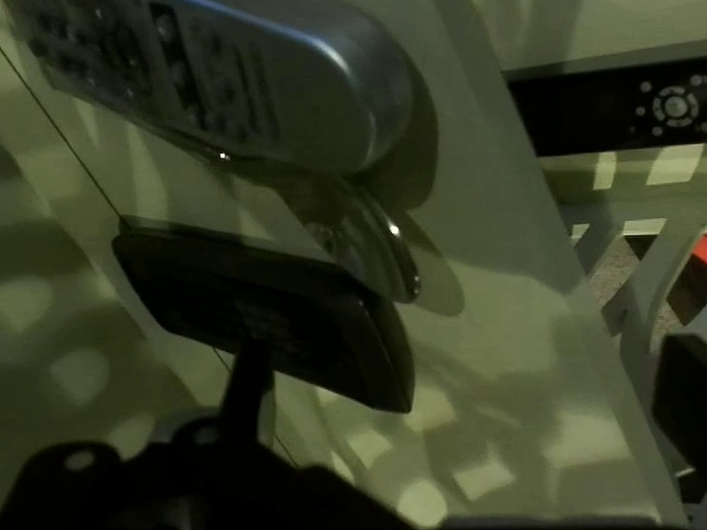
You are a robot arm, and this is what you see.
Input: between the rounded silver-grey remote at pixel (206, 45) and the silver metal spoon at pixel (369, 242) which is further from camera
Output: silver metal spoon
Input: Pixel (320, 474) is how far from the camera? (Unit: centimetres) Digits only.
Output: 9.8
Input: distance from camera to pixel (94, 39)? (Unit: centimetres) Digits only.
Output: 20.6
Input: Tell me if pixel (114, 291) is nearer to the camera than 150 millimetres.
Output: No.
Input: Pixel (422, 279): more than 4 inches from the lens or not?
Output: Yes.
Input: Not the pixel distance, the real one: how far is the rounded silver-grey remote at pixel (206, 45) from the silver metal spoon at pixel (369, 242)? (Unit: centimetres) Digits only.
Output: 6.6
